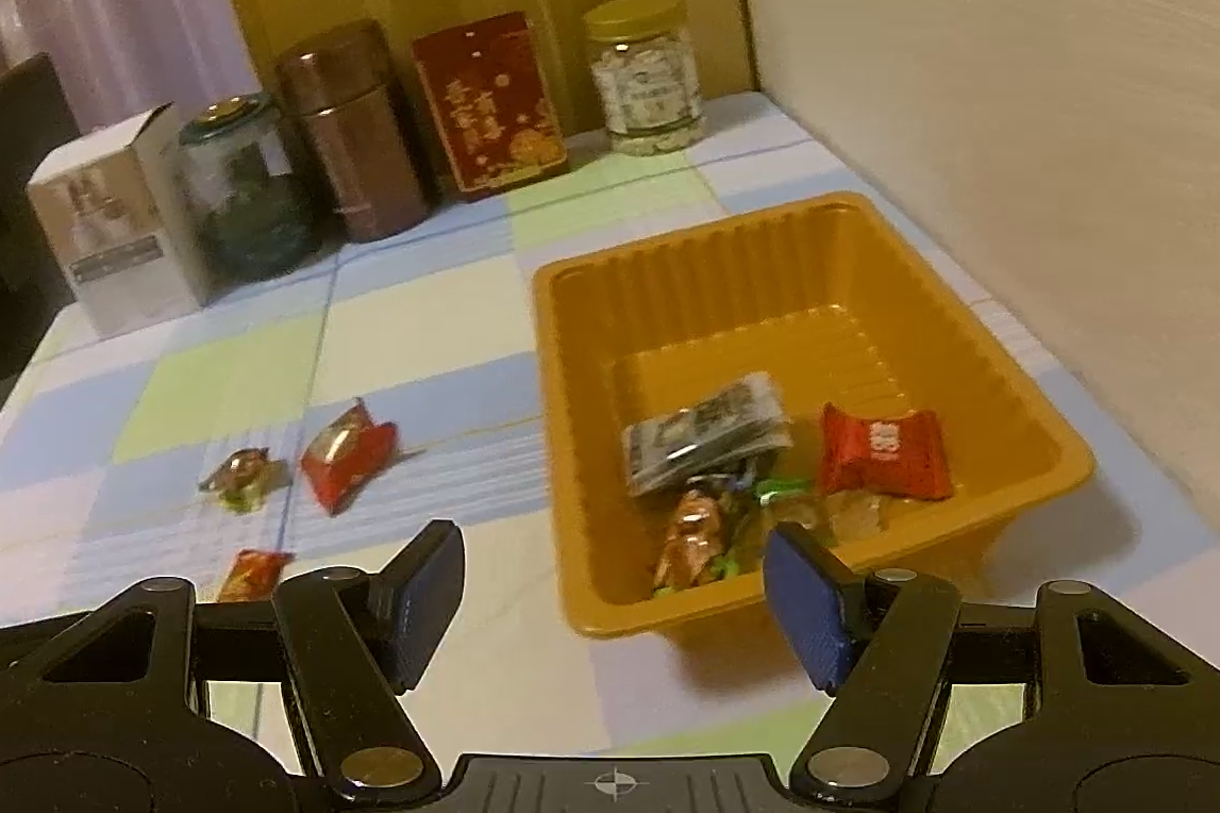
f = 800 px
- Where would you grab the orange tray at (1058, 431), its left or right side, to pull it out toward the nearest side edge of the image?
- Right.
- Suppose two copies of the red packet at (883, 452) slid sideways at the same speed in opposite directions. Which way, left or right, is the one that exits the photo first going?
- Right.
